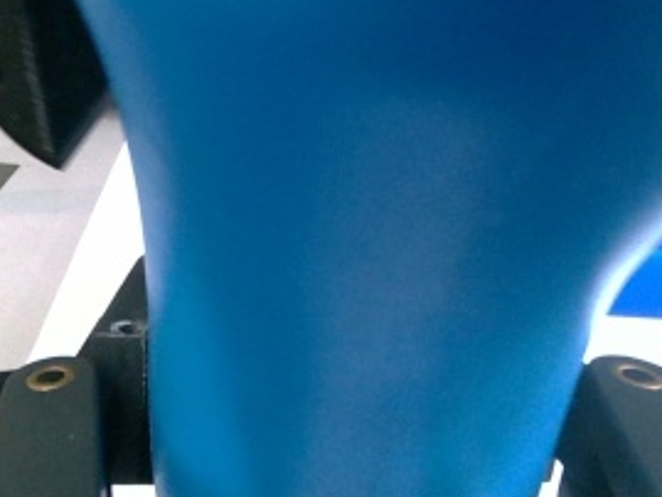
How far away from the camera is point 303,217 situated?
0.047 metres

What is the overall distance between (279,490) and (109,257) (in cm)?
23.2

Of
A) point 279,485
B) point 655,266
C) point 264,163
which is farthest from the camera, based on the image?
point 655,266

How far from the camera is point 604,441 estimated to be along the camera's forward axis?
6.9cm

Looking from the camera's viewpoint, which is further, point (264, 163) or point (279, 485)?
point (279, 485)

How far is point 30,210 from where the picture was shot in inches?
51.31

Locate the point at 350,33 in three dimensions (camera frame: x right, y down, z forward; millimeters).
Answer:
(1, -15, 39)

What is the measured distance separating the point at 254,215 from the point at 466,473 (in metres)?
0.044

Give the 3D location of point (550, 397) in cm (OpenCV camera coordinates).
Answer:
(2.6, 1.8, 6.7)

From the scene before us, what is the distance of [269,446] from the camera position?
62 mm

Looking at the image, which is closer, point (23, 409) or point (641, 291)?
point (23, 409)

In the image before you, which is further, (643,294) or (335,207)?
(643,294)

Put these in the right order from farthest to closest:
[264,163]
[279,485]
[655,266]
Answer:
[655,266] > [279,485] > [264,163]

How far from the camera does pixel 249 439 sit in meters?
0.062

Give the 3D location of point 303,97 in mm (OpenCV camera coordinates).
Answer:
(-2, -11, 41)

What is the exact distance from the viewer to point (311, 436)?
6.1 centimetres

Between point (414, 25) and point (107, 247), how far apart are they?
0.878ft

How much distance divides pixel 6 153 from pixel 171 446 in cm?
175.9

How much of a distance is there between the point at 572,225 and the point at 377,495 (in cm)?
3.9

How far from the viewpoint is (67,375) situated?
6.9cm

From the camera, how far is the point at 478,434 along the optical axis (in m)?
0.065

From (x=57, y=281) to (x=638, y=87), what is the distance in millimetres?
1250

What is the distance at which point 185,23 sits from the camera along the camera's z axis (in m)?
0.039
